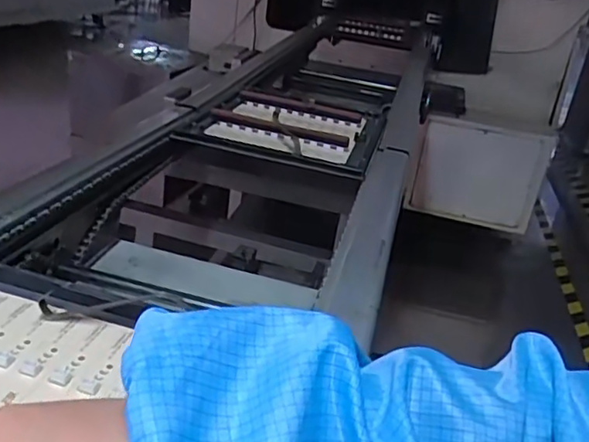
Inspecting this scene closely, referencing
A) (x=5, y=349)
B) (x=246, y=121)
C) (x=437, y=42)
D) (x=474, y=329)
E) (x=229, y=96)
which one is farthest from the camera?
(x=474, y=329)

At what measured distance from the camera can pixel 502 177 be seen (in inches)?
71.16

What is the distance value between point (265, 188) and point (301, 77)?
0.51 metres

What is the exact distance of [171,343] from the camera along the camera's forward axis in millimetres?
245

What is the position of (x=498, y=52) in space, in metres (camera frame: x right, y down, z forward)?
(0.589, -0.489, 1.674)

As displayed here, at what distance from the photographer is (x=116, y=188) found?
0.68 metres

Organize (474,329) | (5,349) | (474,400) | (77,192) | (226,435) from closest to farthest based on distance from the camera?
(226,435) < (474,400) < (5,349) < (77,192) < (474,329)

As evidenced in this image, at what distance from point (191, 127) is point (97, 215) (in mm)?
203

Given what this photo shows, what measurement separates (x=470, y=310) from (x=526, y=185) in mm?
522

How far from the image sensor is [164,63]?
172.4 cm

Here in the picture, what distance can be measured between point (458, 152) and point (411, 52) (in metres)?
0.34

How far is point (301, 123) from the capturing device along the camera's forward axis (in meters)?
0.92

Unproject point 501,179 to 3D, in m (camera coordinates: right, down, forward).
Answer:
(0.644, -0.129, 1.813)

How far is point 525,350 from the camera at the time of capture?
334mm

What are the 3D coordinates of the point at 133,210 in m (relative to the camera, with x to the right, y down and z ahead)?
(-0.312, -0.020, 1.122)

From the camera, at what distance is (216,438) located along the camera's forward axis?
0.24m

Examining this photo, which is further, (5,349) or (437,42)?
(437,42)

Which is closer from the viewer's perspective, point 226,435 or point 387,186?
point 226,435

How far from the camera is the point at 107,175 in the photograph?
65.7 centimetres

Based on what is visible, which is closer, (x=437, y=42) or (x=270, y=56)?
(x=270, y=56)

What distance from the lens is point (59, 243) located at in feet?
1.96

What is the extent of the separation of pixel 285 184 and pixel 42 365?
2.066 ft

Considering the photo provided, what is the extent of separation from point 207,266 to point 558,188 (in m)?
2.43
